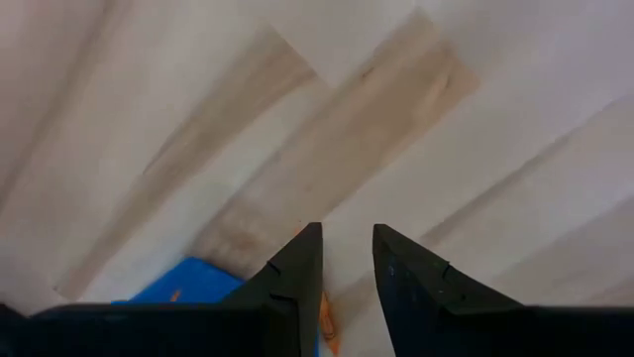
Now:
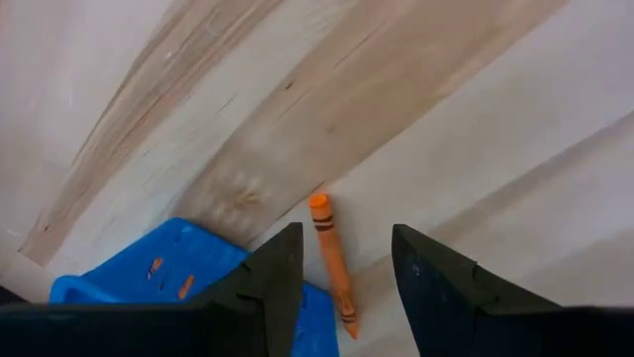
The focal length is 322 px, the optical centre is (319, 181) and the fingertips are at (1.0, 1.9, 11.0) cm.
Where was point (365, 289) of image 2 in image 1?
[341, 311]
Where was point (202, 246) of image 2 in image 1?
[212, 278]
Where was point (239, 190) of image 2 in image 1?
[240, 235]
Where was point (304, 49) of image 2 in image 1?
[287, 132]
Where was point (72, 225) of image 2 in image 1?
[101, 267]
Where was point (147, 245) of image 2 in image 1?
[167, 279]
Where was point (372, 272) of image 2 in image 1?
[347, 296]
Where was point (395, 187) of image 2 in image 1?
[359, 228]
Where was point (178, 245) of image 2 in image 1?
[193, 278]
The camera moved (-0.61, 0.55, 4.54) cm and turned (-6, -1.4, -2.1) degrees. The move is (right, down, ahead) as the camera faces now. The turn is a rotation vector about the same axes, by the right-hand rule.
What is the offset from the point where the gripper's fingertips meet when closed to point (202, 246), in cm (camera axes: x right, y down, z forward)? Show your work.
Match in image 1: (212, 278)
Lens distortion: small
Corrected for the turn = (212, 278) rotated by (6, 1.4, 2.1) degrees = (220, 238)
Parallax in x = 220 − 202 = 18 px
Pixels from centre = 220 − 319 = -99 px
Depth = (focal length × move right − pixels from centre × move ahead) ÷ parallax = (322 × (-0.61) − (-99) × 4.54) ÷ 18 = (-196.42 − (-449.46)) ÷ 18 = 253.04 ÷ 18 = 14.1 cm
Right of the camera = (x − centre x) × depth ÷ focal length = (202 − 319) × 14.1 ÷ 322 = -5.1 cm
Down from the camera = (y − centre y) × depth ÷ focal length = (246 − 181) × 14.1 ÷ 322 = 2.8 cm
From the fingertips = (right, down, depth) − fingertips = (-5.1, 2.8, 14.1) − (1.0, 1.9, 11.0) = (-6.1, 0.9, 3.1) cm
Between the fingers? no
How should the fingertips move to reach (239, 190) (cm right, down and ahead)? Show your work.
Match in image 1: (240, 235)
Lens distortion: small
Corrected for the turn = (240, 235) rotated by (6, 1.4, 2.1) degrees = (248, 198)
Parallax in x = 248 − 239 = 9 px, too small to triangulate
Estimated depth ≈ 14.4 cm
Right of the camera = (x − centre x) × depth ÷ focal length = (239 − 319) × 14.4 ÷ 322 = -3.6 cm
Down from the camera = (y − centre y) × depth ÷ focal length = (190 − 181) × 14.4 ÷ 322 = 0.4 cm
From the fingertips = (right, down, depth) − fingertips = (-3.6, 0.4, 14.4) − (1.0, 1.9, 11.0) = (-4.6, -1.5, 3.4) cm
Between the fingers? no
